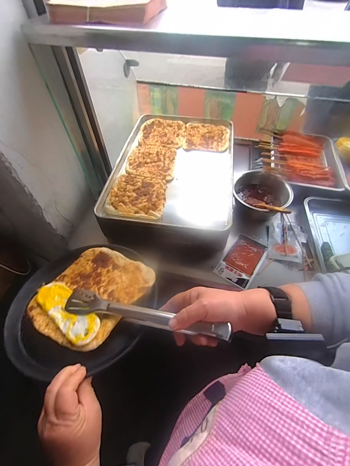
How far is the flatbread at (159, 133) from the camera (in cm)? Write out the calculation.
Endpoints: (139, 130), (184, 136)
Real size ≈ 18.5 cm
Size in pixels = √((184 − 139)² + (136 − 130)²) = 45 px
Focal length ≈ 220 px
Depth = focal length × real size / size in pixels = 220 × 18.5 / 45 = 90.4 cm
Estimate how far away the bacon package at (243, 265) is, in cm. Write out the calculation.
Endpoints: (254, 240), (229, 281)
Real size ≈ 14.9 cm
Size in pixels = √((254 − 229)² + (281 − 240)²) = 48 px
Depth = focal length × real size / size in pixels = 220 × 14.9 / 48 = 68.3 cm
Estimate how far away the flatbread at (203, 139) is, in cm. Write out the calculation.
Endpoints: (184, 135), (229, 138)
Real size ≈ 18.4 cm
Size in pixels = √((229 − 184)² + (138 − 135)²) = 45 px
Depth = focal length × real size / size in pixels = 220 × 18.4 / 45 = 90.0 cm
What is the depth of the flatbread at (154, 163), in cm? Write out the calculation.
Endpoints: (126, 163), (175, 163)
Real size ≈ 18.0 cm
Size in pixels = 175 − 126 = 49 px
Depth = focal length × real size / size in pixels = 220 × 18.0 / 49 = 80.8 cm
